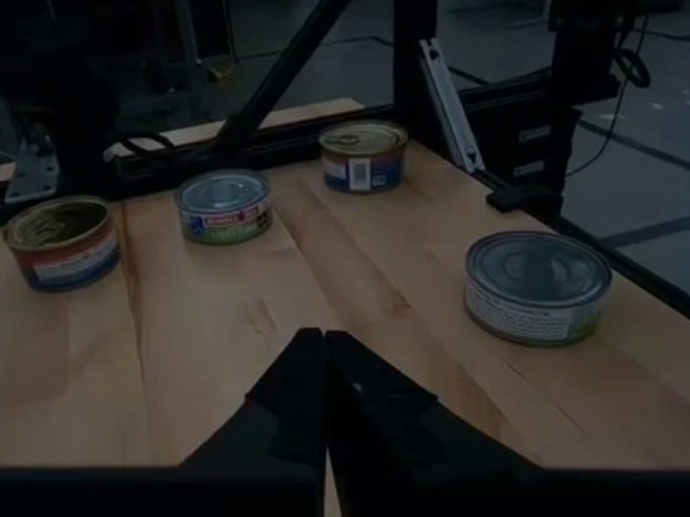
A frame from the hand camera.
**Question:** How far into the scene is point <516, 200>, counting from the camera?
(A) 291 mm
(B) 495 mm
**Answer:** (B)

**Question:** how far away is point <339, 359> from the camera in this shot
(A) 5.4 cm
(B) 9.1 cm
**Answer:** (B)

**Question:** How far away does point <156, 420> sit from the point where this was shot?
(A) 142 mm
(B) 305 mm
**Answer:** (B)

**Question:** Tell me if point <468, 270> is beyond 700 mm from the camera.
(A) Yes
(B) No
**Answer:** (B)

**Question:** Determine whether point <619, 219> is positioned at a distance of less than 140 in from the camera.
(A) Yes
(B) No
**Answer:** (A)

